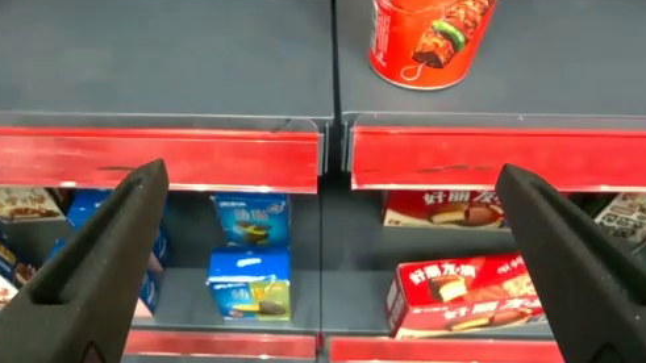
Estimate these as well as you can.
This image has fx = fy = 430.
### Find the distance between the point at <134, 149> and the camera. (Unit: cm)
Around 25.5 centimetres

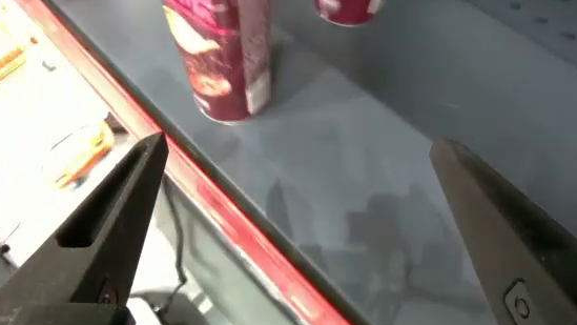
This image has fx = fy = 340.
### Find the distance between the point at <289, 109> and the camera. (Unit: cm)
Around 30.6 centimetres

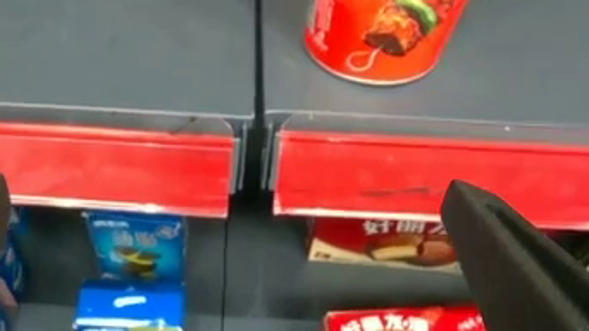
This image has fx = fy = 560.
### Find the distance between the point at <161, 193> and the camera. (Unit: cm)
Around 25.2 centimetres

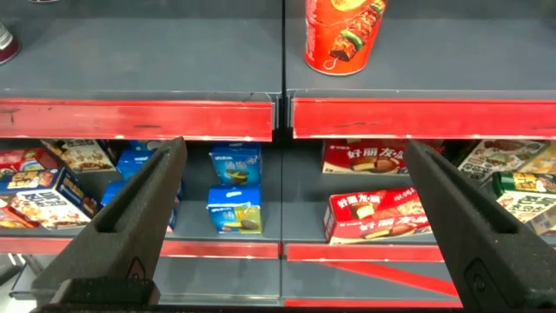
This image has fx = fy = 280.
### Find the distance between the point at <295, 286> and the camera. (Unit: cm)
Around 84.0 centimetres

